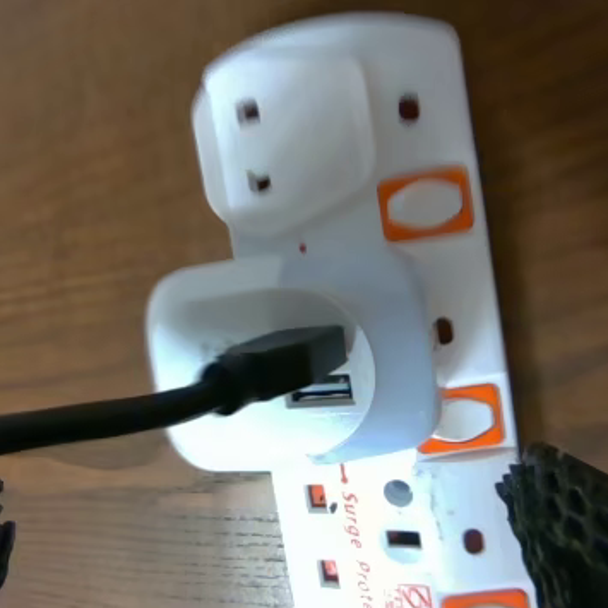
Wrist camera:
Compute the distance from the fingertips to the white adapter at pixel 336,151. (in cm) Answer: ~8.7 centimetres
